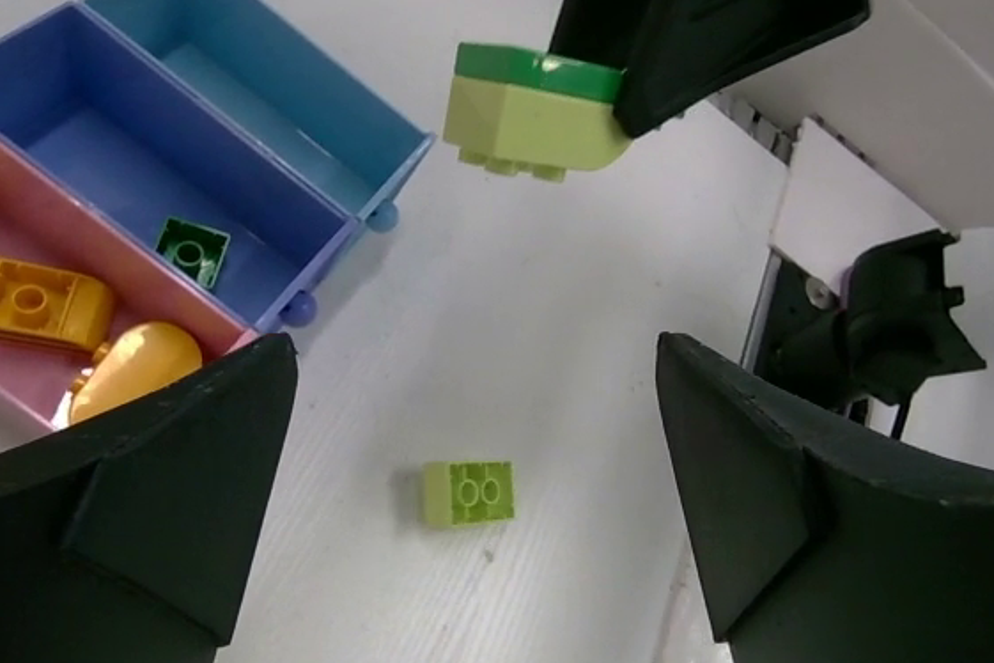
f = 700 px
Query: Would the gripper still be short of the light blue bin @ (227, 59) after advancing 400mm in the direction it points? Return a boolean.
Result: False
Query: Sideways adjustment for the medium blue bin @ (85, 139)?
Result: 211mm left, approximately.
